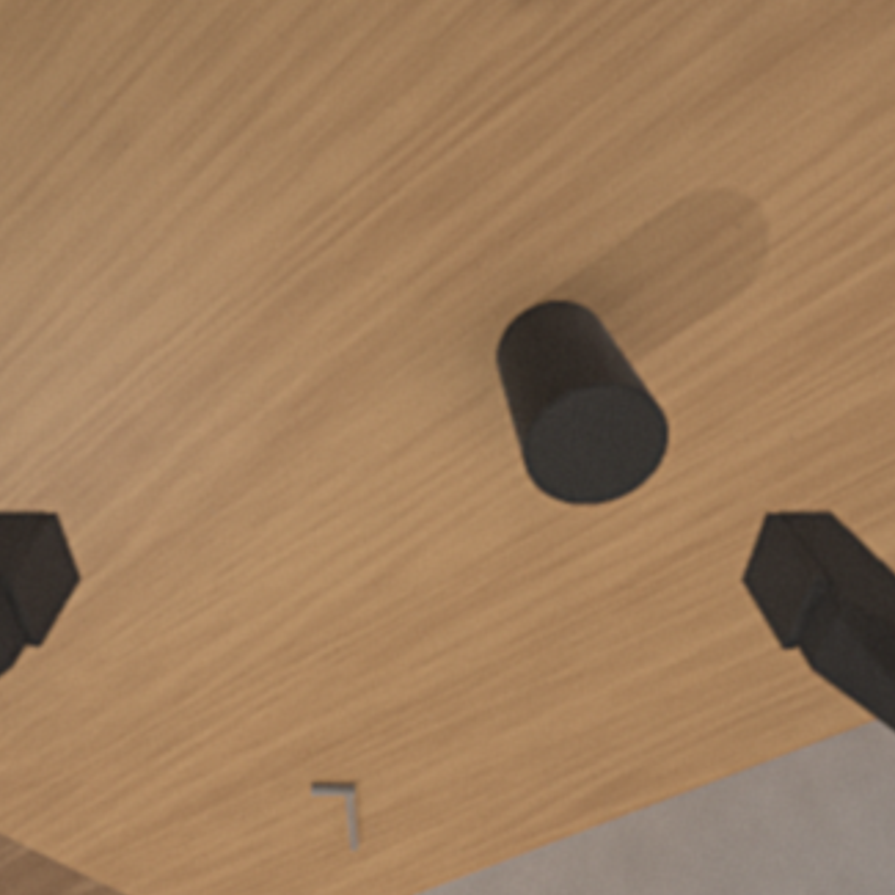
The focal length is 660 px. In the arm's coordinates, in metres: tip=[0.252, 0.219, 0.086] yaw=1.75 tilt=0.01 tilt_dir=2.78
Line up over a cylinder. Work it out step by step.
Cylinder: pixel (579, 406)
Where the gripper would land: (406, 275)
Gap right in the picture ≈ 0.046 m
Gap up in the picture ≈ -0.015 m
Picture right, in the arm's axes = (cos(yaw), sin(yaw)) = (cos(1.75), sin(1.75)) = (-0.178, 0.984)
Picture up, in the arm's axes = (-sin(yaw), cos(yaw)) = (-0.984, -0.178)
Move = gap right × picture right + gap up × picture up = 0.046 × (-0.178, 0.984) + (-0.015) × (-0.984, -0.178) = (0.007, 0.048) m
New position = tip + move = (0.252, 0.219) + (0.007, 0.048) = (0.259, 0.267) m
Distance to move = √(0.007² + 0.048²) = 0.049 m
Lined up before the move (within 0.02 m)? 0.049 ≥ 0.02, so no
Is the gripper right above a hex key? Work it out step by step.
Hex key: pixel (348, 802)
Where the gripper would land: (406, 275)
Gap right in the picture ≈ -0.036 m
Gap up in the picture ≈ -0.311 m
Picture right, in the arm's axes = (cos(yaw), sin(yaw)) = (cos(1.75), sin(1.75)) = (-0.178, 0.984)
Picture up, in the arm's axes = (-sin(yaw), cos(yaw)) = (-0.984, -0.178)
Move = gap right × picture right + gap up × picture up = -0.036 × (-0.178, 0.984) + (-0.311) × (-0.984, -0.178) = (0.312, 0.020) m
New position = tip + move = (0.252, 0.219) + (0.312, 0.020) = (0.564, 0.239) m
Distance to move = √(0.312² + 0.020²) = 0.313 m
Lined up (within 0.02 m)? 0.313 ≥ 0.02, so no
